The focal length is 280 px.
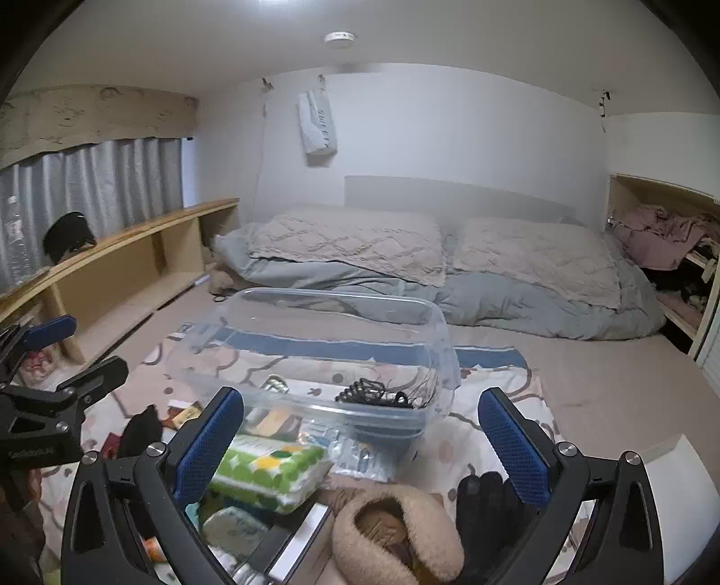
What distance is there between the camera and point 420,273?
0.835 m

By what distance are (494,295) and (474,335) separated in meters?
0.146

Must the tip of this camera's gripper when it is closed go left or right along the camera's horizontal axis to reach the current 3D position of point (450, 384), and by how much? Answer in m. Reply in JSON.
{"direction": "right", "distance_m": 0.096}

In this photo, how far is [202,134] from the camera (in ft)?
3.530

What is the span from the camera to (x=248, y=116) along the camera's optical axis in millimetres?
1030

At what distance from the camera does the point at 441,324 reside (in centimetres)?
39.7

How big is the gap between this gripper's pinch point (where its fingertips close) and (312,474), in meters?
0.209

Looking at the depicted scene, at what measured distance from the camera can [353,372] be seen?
583mm

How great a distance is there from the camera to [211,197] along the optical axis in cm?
124.1

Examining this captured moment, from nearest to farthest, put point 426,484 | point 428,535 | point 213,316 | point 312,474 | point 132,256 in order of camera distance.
point 428,535
point 312,474
point 426,484
point 213,316
point 132,256

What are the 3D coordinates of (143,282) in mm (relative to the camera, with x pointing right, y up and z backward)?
(-958, 118, -937)

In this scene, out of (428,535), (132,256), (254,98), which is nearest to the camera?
(428,535)

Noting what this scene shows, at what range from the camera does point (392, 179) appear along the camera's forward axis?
1.123 metres

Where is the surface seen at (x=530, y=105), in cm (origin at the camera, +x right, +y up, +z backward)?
(77.4, 94.2, -84.3)

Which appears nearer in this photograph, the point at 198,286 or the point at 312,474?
the point at 312,474

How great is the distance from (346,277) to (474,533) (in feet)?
2.422

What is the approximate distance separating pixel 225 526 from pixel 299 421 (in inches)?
6.35

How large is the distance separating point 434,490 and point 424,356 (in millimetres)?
333

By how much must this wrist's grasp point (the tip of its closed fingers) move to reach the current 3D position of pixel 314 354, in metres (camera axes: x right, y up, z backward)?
(-0.112, -0.067, -0.501)

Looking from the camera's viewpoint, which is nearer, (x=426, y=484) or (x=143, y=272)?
(x=426, y=484)

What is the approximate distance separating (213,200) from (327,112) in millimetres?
750

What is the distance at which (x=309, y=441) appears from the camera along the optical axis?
416 millimetres

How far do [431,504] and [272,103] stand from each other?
1.488 m

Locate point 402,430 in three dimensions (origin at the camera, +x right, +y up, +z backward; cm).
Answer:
(4.7, -14.0, -29.9)

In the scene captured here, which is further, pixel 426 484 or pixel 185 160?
pixel 185 160

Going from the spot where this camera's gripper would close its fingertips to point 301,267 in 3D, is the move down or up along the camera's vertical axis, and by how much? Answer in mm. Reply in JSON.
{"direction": "up", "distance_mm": 171}

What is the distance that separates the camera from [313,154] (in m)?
1.058
